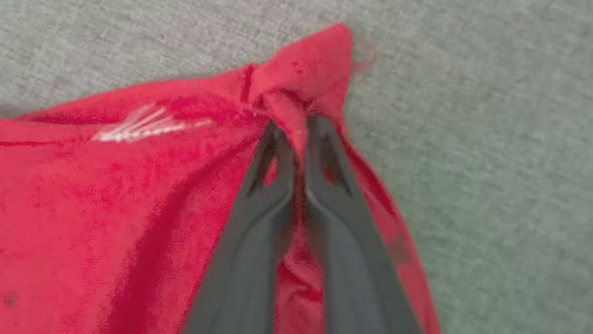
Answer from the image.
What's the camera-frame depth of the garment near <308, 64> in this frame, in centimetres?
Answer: 9.7cm
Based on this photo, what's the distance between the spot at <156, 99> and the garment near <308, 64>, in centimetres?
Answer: 3.7cm
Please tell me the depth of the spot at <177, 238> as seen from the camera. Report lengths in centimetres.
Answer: 10.6cm
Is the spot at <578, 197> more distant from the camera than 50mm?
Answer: yep
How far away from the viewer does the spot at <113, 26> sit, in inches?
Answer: 4.2in
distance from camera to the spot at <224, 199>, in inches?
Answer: 4.1in
